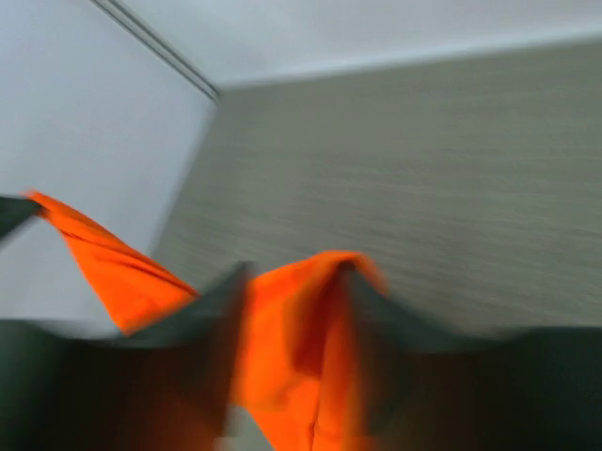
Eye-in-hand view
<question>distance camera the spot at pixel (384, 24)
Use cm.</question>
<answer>51.2</answer>
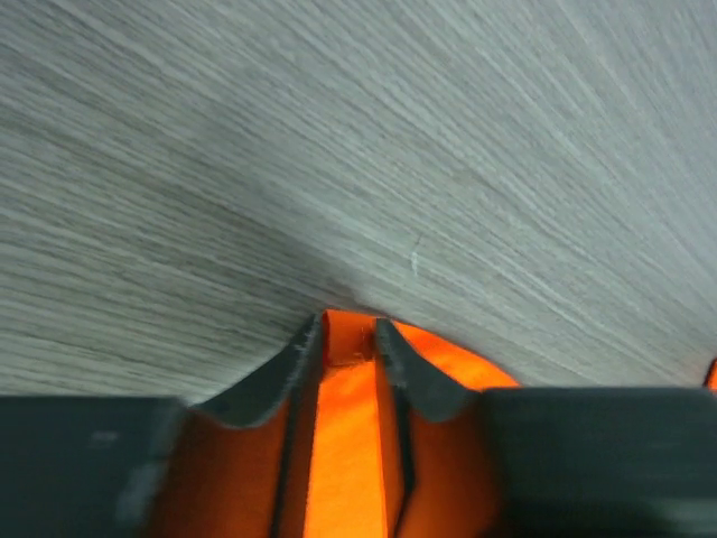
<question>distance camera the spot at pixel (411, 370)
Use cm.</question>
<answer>9.5</answer>
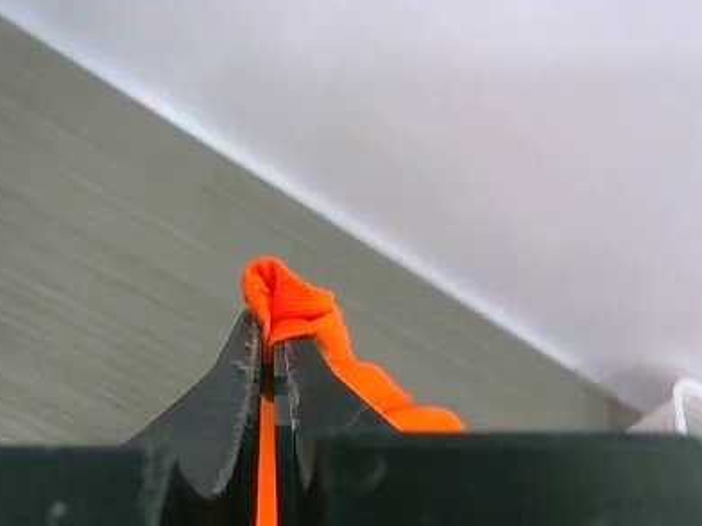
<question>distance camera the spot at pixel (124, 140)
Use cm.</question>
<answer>65.3</answer>
